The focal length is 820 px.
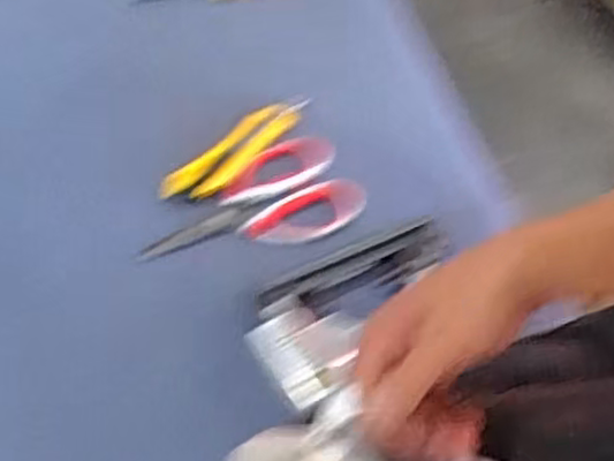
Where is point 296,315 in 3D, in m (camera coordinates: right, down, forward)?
(-0.008, 0.066, 0.642)

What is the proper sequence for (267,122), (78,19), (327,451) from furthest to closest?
1. (78,19)
2. (267,122)
3. (327,451)

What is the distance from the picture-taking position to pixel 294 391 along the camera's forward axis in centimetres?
60.5

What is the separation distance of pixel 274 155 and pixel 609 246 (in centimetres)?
39.5

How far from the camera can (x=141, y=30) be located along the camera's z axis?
0.91m

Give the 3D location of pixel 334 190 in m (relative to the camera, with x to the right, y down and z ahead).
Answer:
(0.025, -0.036, 0.753)

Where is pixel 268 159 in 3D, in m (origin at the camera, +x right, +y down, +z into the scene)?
(-0.036, -0.066, 0.773)

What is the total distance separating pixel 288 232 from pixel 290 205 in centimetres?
3.0

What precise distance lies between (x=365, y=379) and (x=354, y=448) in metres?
0.04

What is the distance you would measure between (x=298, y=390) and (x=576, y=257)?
0.24m

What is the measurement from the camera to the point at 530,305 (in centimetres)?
44.6

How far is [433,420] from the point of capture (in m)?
0.45

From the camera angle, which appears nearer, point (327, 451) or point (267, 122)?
point (327, 451)

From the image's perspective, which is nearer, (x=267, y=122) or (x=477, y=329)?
(x=477, y=329)

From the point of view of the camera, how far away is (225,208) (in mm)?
735

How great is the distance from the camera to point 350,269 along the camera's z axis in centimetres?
69.6

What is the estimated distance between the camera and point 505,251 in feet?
1.46

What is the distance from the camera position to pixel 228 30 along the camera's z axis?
0.95 metres

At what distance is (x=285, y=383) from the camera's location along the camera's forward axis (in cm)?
60.6

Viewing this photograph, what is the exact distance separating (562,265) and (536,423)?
0.437 ft

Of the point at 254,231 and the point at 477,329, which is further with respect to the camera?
the point at 254,231

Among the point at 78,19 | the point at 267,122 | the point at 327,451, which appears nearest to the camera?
the point at 327,451

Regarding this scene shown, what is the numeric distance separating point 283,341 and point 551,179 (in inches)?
53.79
